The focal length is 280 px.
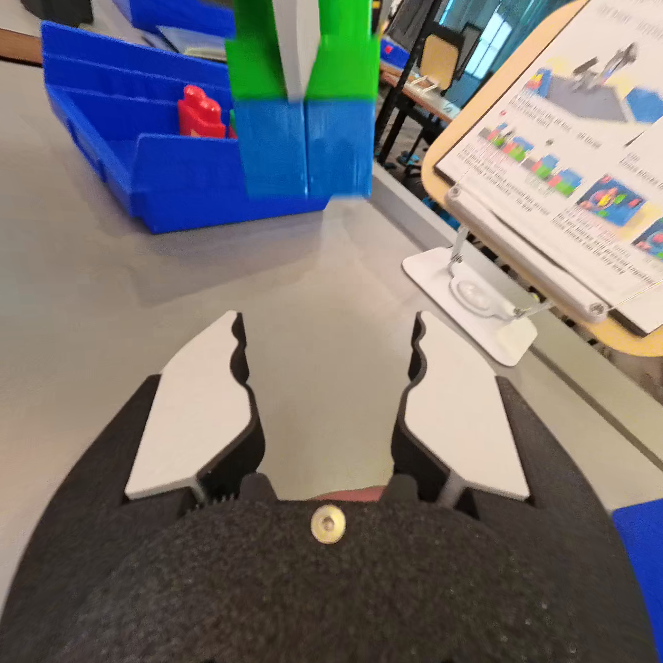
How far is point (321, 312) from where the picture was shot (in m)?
0.32

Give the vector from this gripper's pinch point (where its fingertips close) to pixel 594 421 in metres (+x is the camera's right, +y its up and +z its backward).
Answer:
(0.367, -0.135, -0.244)

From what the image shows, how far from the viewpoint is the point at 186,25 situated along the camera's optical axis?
607mm

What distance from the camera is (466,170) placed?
0.33 meters

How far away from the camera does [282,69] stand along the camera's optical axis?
0.359ft

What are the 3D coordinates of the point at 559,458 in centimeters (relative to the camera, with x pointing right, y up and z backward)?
(5.3, -2.9, -6.5)

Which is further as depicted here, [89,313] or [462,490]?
[89,313]

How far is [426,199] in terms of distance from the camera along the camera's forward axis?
6.741ft

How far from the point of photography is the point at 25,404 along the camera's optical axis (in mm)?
177

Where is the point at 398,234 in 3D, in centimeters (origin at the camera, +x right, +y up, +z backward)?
(12.4, 17.9, -51.3)

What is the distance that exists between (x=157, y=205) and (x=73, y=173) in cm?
13.3

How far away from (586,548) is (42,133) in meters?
0.55

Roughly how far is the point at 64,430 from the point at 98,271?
14.3cm

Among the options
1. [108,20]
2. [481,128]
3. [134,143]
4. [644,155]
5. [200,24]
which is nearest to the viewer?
[644,155]

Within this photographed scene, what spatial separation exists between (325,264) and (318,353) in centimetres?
14.7

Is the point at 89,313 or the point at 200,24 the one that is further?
the point at 200,24

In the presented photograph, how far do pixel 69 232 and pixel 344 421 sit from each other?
313 millimetres

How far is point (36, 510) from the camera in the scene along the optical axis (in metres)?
0.15

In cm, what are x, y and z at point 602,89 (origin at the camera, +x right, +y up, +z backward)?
(27.6, 24.6, -28.3)

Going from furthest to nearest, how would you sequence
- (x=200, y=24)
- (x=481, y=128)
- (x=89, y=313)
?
(x=200, y=24) > (x=481, y=128) > (x=89, y=313)

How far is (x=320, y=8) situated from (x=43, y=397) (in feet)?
0.86

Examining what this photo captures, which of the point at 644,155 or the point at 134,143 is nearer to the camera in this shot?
the point at 644,155

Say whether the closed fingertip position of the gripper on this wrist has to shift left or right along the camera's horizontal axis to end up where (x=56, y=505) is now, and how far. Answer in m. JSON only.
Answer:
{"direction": "left", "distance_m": 0.054}

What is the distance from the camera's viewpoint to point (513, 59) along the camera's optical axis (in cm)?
31.7

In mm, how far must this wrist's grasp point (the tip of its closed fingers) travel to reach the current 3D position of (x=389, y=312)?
237

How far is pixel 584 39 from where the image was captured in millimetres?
290

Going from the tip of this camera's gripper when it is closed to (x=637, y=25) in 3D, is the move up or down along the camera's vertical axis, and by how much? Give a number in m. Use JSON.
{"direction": "up", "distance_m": 0.290}
